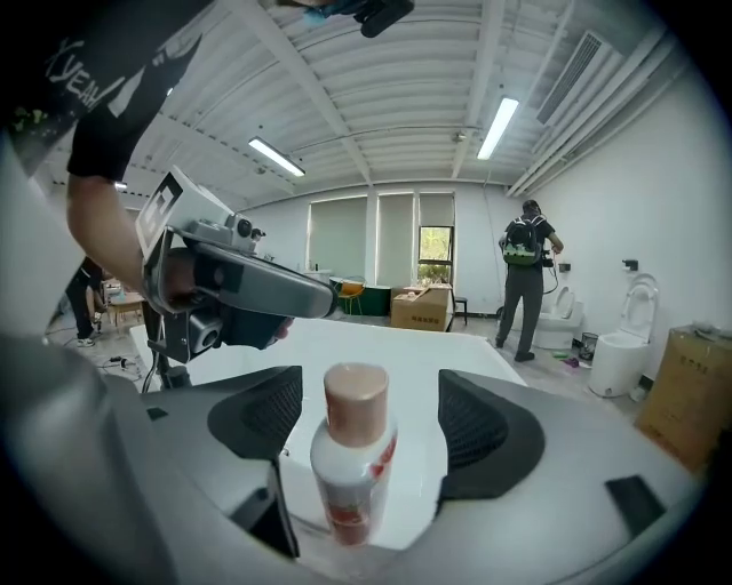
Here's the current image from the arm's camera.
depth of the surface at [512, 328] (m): 2.2
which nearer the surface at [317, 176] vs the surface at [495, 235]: surface at [495, 235]
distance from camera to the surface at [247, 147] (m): 2.1
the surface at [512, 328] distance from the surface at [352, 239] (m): 3.5
